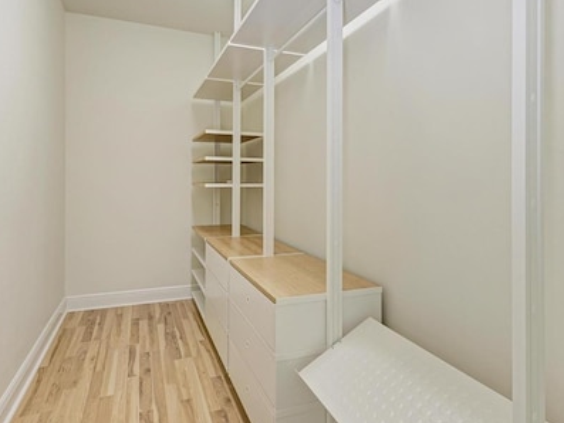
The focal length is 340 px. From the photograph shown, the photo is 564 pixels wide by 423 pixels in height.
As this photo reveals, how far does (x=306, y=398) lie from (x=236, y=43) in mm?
1970

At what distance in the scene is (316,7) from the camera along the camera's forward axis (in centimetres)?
169

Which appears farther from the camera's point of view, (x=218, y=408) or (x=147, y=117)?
(x=147, y=117)

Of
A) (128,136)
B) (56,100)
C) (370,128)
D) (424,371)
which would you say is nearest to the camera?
(424,371)

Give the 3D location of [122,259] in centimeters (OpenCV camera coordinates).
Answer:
(-159, 46, 340)

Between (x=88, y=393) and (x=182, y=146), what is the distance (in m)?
2.31

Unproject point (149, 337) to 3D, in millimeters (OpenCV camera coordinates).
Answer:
(-1053, 981, 2763)

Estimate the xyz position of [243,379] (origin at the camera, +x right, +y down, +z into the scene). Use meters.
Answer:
(-0.20, 0.85, 1.81)

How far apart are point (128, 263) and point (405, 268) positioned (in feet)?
9.30

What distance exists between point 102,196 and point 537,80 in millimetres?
3449

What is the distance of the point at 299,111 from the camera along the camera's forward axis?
2.37 metres

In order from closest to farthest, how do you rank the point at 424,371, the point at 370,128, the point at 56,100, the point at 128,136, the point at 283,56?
the point at 424,371, the point at 370,128, the point at 283,56, the point at 56,100, the point at 128,136

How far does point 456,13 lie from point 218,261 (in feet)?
6.32

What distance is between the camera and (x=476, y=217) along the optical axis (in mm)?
1188

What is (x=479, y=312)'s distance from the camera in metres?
1.20

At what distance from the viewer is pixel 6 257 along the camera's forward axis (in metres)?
1.73

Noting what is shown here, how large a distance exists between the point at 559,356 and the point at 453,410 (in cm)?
33

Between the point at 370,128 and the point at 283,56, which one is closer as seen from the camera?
the point at 370,128

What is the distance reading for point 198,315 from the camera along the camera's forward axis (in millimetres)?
3204

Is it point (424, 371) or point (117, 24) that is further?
point (117, 24)

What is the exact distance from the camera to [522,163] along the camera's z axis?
74 centimetres

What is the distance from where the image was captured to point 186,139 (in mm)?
3550

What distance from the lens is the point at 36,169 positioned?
223 cm
